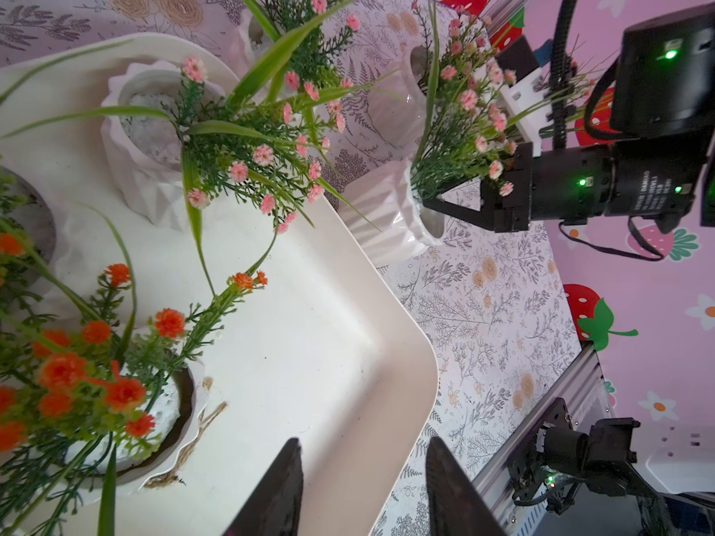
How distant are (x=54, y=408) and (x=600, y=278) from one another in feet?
2.663

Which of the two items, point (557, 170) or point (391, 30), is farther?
point (391, 30)

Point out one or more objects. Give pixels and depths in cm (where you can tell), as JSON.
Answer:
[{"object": "potted gypsophila", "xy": [386, 217], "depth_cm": 28.3}, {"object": "cream storage box", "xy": [321, 347], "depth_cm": 31.5}, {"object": "orange-flowered pot", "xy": [136, 418]}]

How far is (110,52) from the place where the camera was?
20.3cm

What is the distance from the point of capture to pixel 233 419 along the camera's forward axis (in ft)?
0.855

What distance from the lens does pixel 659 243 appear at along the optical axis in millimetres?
542

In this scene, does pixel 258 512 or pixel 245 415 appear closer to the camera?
pixel 258 512

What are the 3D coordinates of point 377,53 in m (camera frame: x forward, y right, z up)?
(0.447, 0.031, 0.293)

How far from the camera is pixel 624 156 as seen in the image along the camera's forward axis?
20.0cm

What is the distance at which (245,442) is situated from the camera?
26.2 cm

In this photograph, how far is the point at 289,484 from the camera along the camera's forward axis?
75mm

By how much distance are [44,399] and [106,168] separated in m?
0.212

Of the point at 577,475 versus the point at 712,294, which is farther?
the point at 712,294

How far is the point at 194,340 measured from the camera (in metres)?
0.151

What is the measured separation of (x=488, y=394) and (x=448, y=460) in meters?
0.422

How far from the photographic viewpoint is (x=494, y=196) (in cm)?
24.8

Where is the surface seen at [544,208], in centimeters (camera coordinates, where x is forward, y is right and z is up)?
(23.7, 15.1, 4.5)

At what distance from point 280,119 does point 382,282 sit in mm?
155
